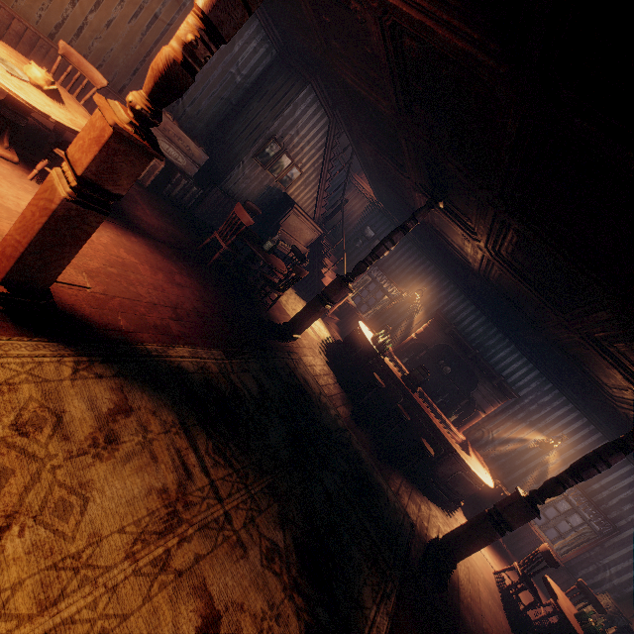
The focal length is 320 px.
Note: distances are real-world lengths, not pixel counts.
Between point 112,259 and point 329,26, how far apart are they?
4.31m

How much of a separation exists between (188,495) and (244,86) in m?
8.07

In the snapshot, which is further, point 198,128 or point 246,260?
point 198,128

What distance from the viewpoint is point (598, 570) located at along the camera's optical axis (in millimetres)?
7863

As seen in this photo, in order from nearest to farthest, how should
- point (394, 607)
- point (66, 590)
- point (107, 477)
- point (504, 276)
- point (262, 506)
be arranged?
point (66, 590) < point (107, 477) < point (262, 506) < point (394, 607) < point (504, 276)

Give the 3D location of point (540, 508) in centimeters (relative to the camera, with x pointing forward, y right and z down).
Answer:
(843, 594, 510)

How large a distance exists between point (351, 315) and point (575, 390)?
6494 millimetres

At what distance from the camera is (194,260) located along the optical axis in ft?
18.5

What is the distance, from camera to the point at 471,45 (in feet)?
8.46

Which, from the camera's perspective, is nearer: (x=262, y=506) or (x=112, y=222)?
(x=262, y=506)

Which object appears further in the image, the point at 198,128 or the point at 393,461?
the point at 198,128

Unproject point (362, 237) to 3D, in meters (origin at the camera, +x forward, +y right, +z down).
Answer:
(11.41, 1.62, -2.87)

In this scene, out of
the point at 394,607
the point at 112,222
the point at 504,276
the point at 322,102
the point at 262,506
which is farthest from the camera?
the point at 322,102

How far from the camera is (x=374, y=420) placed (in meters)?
7.23

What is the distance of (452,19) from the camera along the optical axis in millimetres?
2543

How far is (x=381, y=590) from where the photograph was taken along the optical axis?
3367 mm

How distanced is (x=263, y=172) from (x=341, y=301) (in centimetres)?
433

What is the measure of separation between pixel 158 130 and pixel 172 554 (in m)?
6.76

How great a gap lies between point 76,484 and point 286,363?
147 inches

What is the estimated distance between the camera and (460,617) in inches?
168

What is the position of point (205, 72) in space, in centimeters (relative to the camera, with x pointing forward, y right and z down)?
(646, -227, -498)

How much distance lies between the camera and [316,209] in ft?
32.2

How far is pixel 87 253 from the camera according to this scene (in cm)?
352
